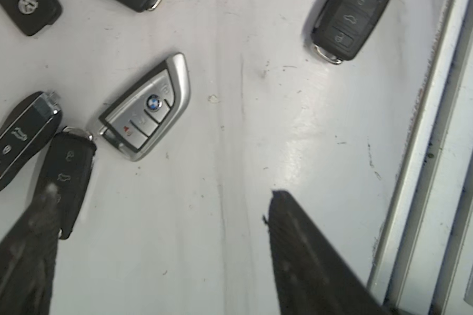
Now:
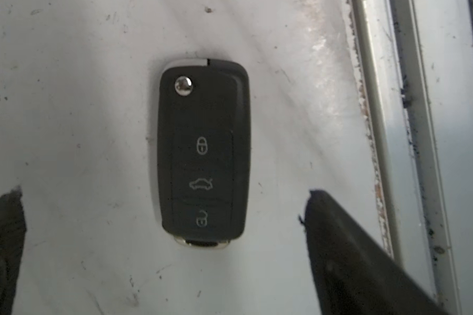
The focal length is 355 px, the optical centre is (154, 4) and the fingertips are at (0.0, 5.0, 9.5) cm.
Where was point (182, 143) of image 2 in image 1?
out of view
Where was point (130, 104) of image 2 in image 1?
out of view
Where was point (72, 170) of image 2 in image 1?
out of view
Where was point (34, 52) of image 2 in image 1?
out of view
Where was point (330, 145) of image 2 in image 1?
[407, 53]
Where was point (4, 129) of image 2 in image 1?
out of view
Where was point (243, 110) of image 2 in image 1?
out of view
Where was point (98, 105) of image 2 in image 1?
out of view
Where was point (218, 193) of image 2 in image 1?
[356, 27]
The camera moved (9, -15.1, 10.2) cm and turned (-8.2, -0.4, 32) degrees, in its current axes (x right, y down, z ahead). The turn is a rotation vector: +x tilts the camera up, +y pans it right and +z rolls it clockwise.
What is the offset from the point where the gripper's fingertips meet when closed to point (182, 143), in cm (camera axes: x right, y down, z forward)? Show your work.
Same point in image 1: out of view, so can't triangulate
Estimated depth ≈ 12.5 cm
Right of the camera ≈ 1.0 cm
Down from the camera ≈ 4.6 cm
From the fingertips = (right, down, depth) - fingertips = (1.0, 4.6, 12.5) - (0.0, 5.0, 9.5) = (1.0, -0.4, 3.0) cm
Is that point where the fingertips would close? no
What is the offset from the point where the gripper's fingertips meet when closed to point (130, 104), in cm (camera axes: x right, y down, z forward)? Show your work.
Same point in image 1: out of view, so can't triangulate
Estimated depth ≈ 13.9 cm
Right of the camera ≈ -0.9 cm
Down from the camera ≈ 3.7 cm
From the fingertips = (right, down, depth) - fingertips = (-0.9, 3.7, 13.9) - (0.0, 5.0, 9.5) = (-0.9, -1.3, 4.4) cm
Is that point where the fingertips would close? no
